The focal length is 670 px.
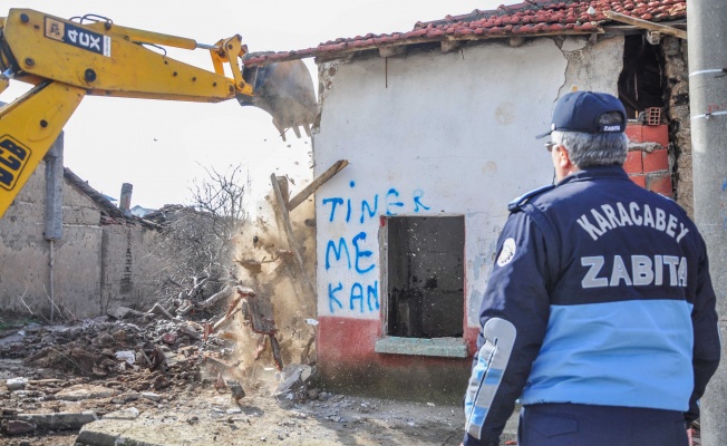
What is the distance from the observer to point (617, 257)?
7.52 ft

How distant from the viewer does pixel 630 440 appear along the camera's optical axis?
2.20m

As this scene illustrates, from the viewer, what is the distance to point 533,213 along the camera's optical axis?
2326mm

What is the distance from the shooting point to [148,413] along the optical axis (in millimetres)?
7414

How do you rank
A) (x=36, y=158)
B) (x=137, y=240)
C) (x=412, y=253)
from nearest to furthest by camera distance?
(x=36, y=158)
(x=412, y=253)
(x=137, y=240)

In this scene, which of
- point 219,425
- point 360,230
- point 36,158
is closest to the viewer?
point 36,158

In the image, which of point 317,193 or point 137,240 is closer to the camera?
point 317,193

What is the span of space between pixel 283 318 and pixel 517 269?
7603 millimetres

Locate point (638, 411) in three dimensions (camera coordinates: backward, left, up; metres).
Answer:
(-2.23, -0.92, -0.63)

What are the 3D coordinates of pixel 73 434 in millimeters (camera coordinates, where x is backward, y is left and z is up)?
(-7020, 3041, -2212)

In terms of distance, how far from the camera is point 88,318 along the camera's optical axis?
17.1 metres

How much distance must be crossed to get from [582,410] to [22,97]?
16.8 feet

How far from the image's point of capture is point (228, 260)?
53.7 ft

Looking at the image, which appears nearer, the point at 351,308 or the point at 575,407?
the point at 575,407

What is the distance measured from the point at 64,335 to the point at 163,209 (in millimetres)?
12798

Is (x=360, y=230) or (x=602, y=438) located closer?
(x=602, y=438)

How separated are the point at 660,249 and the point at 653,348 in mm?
352

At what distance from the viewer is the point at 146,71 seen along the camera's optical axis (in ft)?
21.2

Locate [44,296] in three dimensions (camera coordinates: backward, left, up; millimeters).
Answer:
(-16547, 7883, -1802)

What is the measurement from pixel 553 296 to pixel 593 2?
746 centimetres

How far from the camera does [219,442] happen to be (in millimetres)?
6402

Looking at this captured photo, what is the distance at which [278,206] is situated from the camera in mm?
9359

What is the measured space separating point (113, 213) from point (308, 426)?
1508 centimetres
